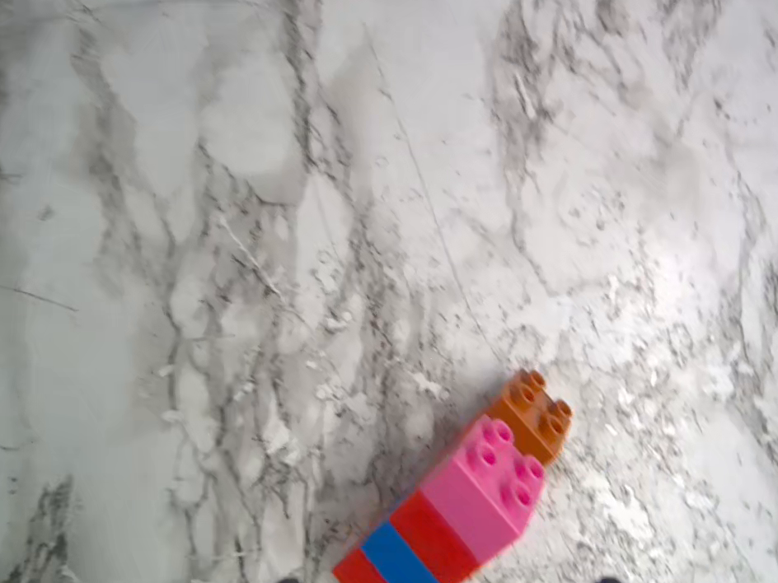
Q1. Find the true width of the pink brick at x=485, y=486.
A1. It measures about 1.3 in.

